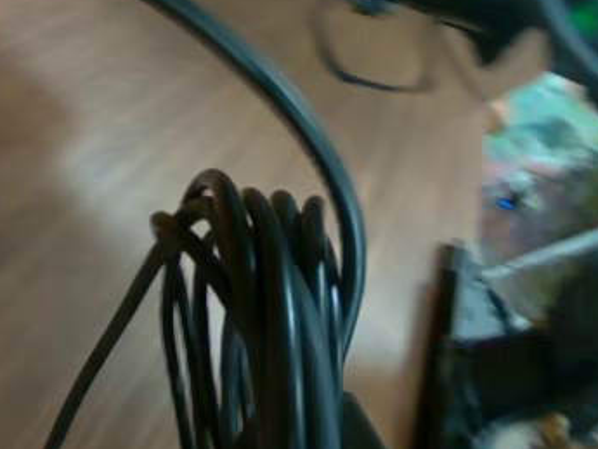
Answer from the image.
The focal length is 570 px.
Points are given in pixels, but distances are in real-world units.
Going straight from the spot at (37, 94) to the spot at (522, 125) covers 240 centimetres.
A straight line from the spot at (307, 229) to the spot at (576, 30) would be 18 centimetres long.
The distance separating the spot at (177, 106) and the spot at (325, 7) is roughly 26 centimetres.
